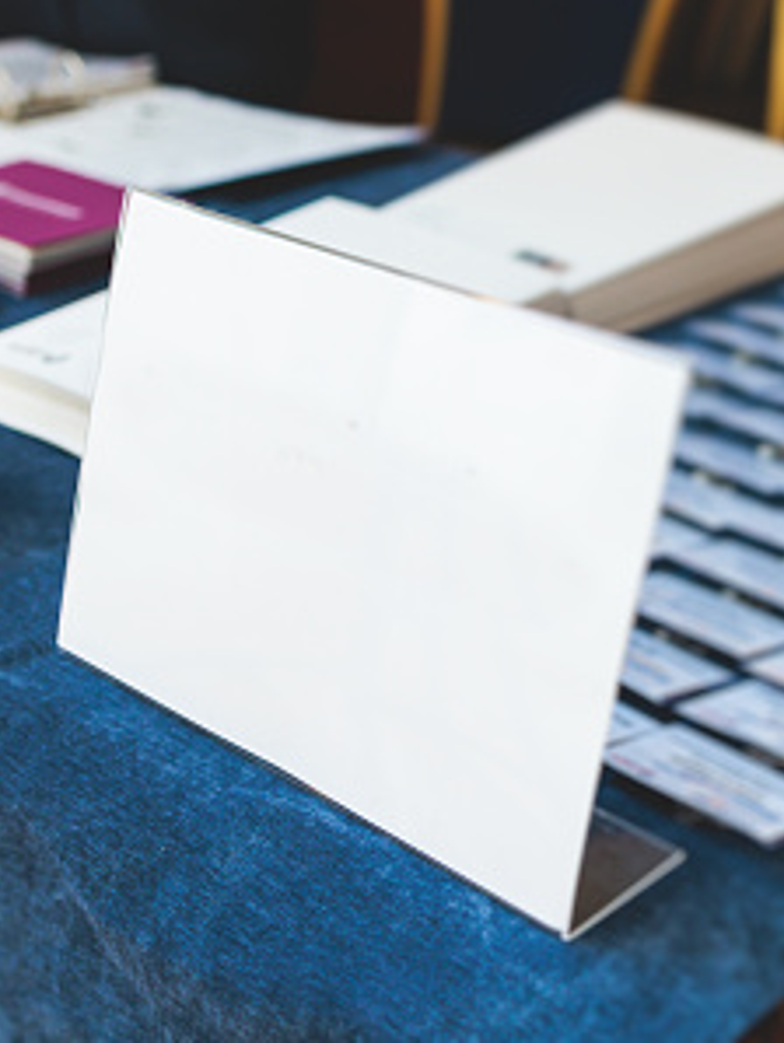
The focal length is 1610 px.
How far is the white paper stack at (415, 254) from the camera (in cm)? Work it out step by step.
Endpoints: (273, 218), (566, 309)
True size ≈ 18.6 cm
Size in pixels = √((566 - 273)² + (309 - 218)²) = 307 px
Depth = focal length × true size / size in pixels = 1610 × 18.6 / 307 = 97.5 cm
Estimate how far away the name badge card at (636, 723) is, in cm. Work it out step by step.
Endpoints: (610, 725), (659, 725)
True size ≈ 2.1 cm
Size in pixels = 659 - 610 = 49 px
Depth = focal length × true size / size in pixels = 1610 × 2.1 / 49 = 69.0 cm
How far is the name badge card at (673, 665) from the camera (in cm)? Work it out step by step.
Endpoints: (633, 632), (729, 680)
True size ≈ 4.8 cm
Size in pixels = √((729 - 633)² + (680 - 632)²) = 107 px
Depth = focal length × true size / size in pixels = 1610 × 4.8 / 107 = 72.2 cm
